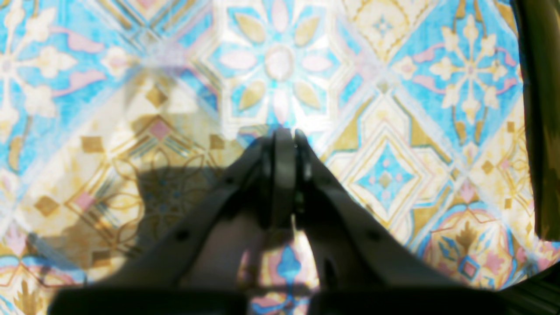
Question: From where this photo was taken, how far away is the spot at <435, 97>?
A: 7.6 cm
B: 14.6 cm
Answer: B

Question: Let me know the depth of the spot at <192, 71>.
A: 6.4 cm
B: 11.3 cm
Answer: B

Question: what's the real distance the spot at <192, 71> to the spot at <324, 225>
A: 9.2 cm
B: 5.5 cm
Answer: A

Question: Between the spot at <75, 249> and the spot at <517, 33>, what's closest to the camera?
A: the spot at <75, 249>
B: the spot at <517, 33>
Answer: A

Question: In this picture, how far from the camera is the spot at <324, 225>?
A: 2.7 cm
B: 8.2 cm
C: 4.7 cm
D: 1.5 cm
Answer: B

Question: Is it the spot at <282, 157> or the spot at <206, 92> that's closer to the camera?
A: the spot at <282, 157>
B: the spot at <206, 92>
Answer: A

